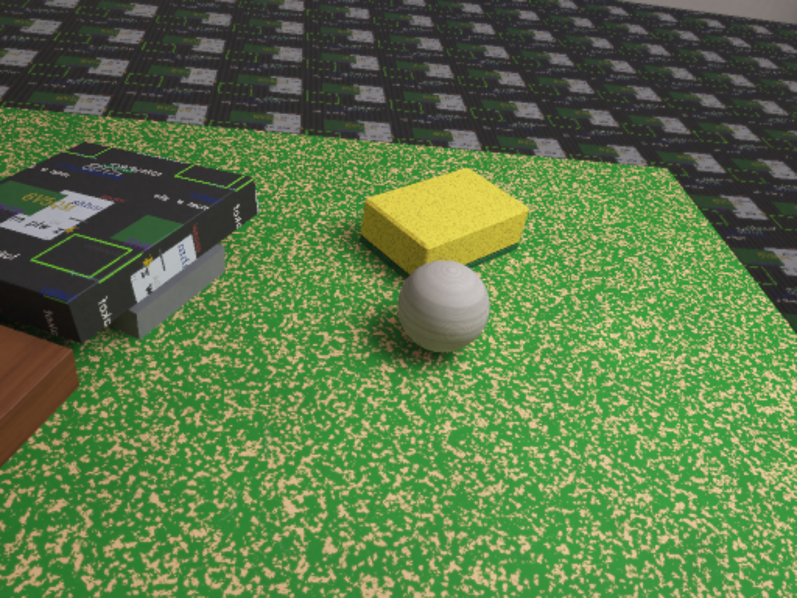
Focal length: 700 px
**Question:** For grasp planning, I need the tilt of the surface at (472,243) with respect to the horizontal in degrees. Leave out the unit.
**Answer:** 90

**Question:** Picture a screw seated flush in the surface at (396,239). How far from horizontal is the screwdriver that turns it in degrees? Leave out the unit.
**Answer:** 0

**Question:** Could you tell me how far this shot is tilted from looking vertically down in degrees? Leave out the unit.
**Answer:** 51

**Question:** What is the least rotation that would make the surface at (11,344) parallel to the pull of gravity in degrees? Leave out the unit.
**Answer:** 90

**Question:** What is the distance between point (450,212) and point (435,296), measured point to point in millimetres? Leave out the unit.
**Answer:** 114

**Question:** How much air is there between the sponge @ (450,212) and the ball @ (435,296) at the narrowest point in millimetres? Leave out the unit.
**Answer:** 22

